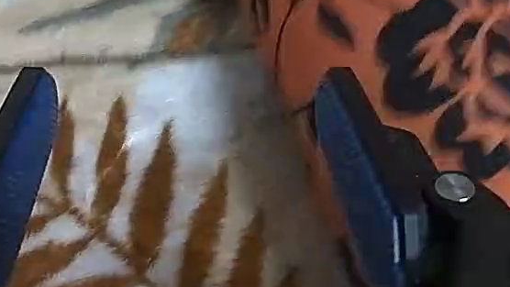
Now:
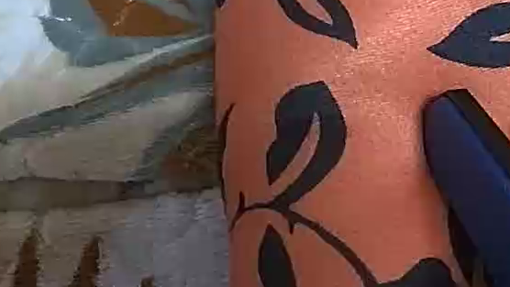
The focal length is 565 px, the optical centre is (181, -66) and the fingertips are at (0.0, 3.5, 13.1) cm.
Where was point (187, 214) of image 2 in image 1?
[191, 71]
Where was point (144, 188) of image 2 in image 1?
[150, 61]
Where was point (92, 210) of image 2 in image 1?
[112, 78]
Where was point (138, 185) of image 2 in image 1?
[148, 57]
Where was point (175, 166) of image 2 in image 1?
[174, 42]
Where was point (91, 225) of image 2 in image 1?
[112, 89]
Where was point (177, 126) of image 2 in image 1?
[170, 17]
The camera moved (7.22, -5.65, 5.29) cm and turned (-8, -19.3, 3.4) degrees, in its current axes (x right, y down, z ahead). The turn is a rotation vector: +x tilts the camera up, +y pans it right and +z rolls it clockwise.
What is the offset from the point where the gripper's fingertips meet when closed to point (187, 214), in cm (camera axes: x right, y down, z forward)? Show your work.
Match in image 1: (191, 71)
Lens distortion: too large to triangulate
Estimated depth ≈ 14.4 cm
Right of the camera ≈ 0.2 cm
Down from the camera ≈ 7.8 cm
Offset = (right, down, depth) - fingertips = (0.2, 7.8, 14.4) - (0.0, 3.5, 13.1) = (0.2, 4.3, 1.3) cm
Between the fingers? no
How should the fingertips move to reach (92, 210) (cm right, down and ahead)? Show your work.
Match in image 1: (112, 78)
Lens distortion: significant, but it mostly cancels in the depth
With the camera's turn undone = (112, 78) rotated by (8, 19.3, -3.4) degrees = (310, -4)
Shift in x = 310 - 92 = 218 px
Pixels from centre = 310 - 181 = 129 px
Depth = (focal length * move right - pixels from centre * move ahead) / shift = (565 * 7.22 - 129 * 5.29) / 218 = (4079.3 - 682.41) / 218 = 3396.89 / 218 = 15.6 cm
Right of the camera ≈ -2.7 cm
Down from the camera ≈ 8.4 cm
Offset = (right, down, depth) - fingertips = (-2.7, 8.4, 15.6) - (0.0, 3.5, 13.1) = (-2.7, 4.9, 2.5) cm
Between the fingers? no
